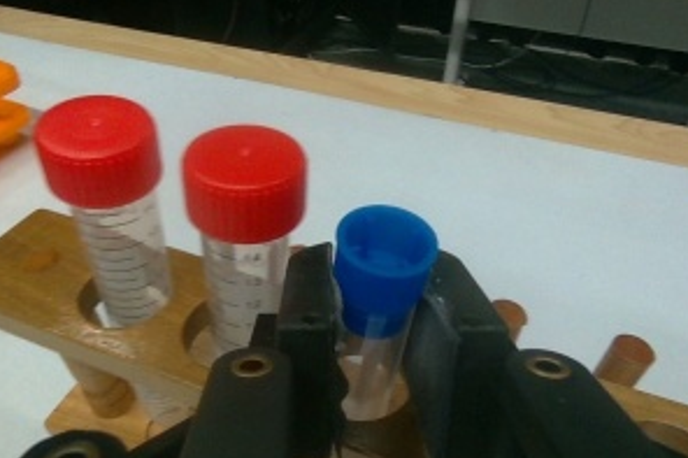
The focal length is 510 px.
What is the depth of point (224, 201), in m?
0.08
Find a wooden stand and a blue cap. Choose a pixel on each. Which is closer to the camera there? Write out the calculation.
Wooden stand: at (22, 289), depth ≈ 12.2 cm
Blue cap: at (387, 240), depth ≈ 7.9 cm
Comparison: 7.9 < 12.2
Closer: blue cap
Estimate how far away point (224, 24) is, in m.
1.45
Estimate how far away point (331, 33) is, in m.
2.02
